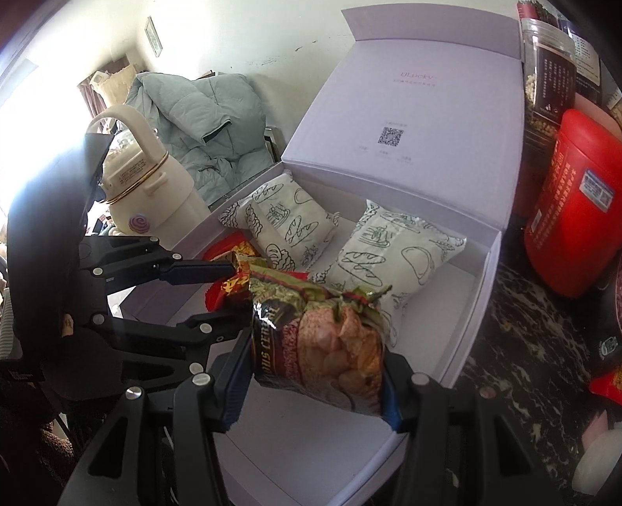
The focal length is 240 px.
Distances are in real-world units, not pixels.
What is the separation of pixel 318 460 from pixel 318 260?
164 mm

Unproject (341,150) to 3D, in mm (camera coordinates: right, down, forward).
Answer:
(28, -96, 209)

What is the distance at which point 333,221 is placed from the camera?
0.692 feet

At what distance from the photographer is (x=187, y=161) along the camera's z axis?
64.3 cm

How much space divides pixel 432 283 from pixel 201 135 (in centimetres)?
72.0

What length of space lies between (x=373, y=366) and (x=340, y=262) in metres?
0.08

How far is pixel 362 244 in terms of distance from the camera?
0.15 metres

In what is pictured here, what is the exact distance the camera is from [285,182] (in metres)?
0.22

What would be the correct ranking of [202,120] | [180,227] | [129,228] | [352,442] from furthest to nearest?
[202,120]
[180,227]
[129,228]
[352,442]

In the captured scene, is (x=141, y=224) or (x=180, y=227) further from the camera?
(x=180, y=227)

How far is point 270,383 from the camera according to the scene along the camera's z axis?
0.09 meters

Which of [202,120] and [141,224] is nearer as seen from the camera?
[141,224]

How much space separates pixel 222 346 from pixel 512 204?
251 millimetres

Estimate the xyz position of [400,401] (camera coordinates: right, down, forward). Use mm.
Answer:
(29, 47, 63)

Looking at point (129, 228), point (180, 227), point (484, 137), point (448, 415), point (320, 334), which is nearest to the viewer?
point (448, 415)

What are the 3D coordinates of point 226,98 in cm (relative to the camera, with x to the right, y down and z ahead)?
(-28.7, -54.0, 67.2)

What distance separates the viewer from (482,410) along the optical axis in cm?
4.9

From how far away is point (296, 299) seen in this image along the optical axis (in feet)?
0.31

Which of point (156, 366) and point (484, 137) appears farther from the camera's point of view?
point (484, 137)

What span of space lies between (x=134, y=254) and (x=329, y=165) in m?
0.18

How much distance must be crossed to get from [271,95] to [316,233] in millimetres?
716

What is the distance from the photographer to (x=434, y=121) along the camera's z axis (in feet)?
0.54

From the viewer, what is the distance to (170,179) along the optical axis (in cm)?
18.6
